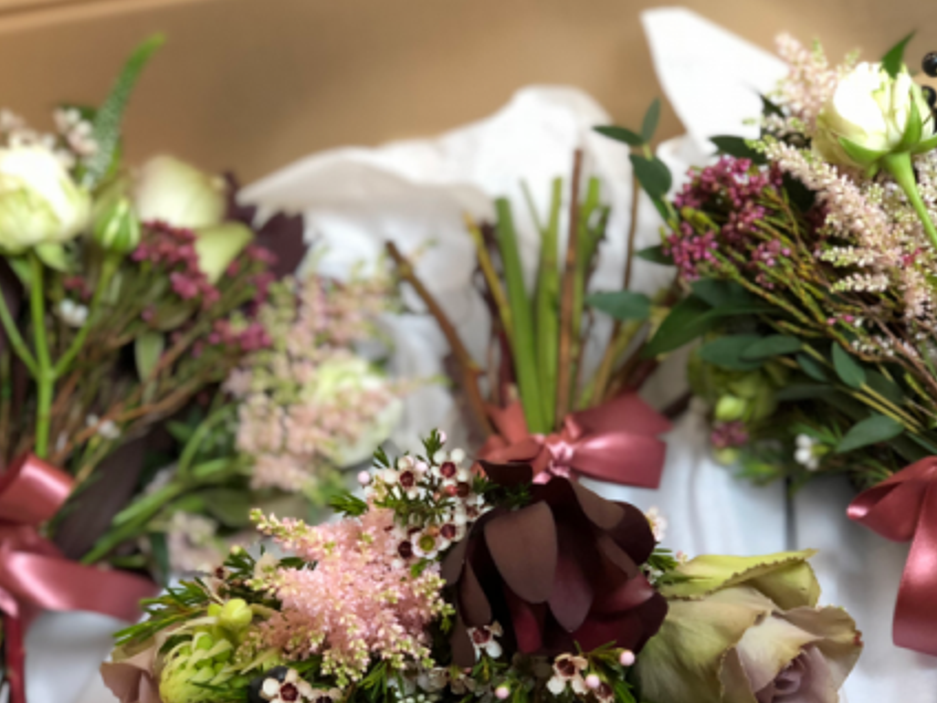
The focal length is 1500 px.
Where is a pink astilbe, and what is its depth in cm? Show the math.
Position in the image: (303, 385)
Opposite edges: (279, 489), (339, 281)
Span in the image = sqrt((339 - 279)**2 + (489 - 281)**2) = 216 px
True span ~ 8.9 cm
Distance = focal length * true span / span in the image = 1500 * 8.9 / 216 = 61.8 cm
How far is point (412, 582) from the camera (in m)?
0.422
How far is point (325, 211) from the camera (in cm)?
68.7
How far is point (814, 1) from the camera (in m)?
0.645
